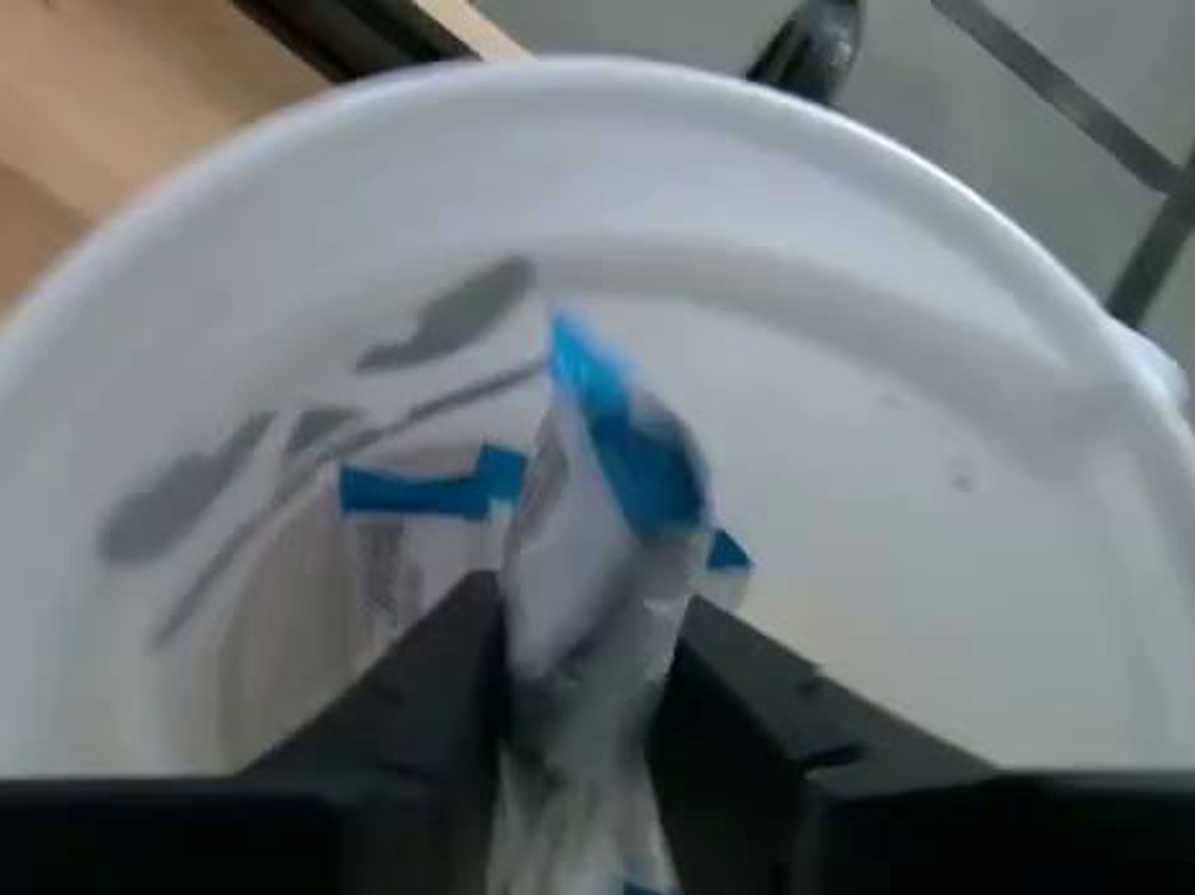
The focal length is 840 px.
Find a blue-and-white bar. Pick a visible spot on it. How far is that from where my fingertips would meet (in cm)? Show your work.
Where the fingertips would meet: pixel (577, 604), depth: about 10.9 cm
Blue-and-white bar: pixel (596, 552), depth: about 7.5 cm
Forward = object depth - fingertip depth = 7.5 - 10.9 = -3.4 cm
Right of the fingertips: about -0.2 cm
Down from the fingertips: about -1.0 cm
Total distance = sqrt(forward^2 + right^2 + down^2) = sqrt((-3.4)^2 + (-0.2)^2 + (-1.0)^2) = 3.5 cm
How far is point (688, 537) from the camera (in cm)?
7.1
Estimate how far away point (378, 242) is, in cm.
10.7
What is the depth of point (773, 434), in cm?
13.7
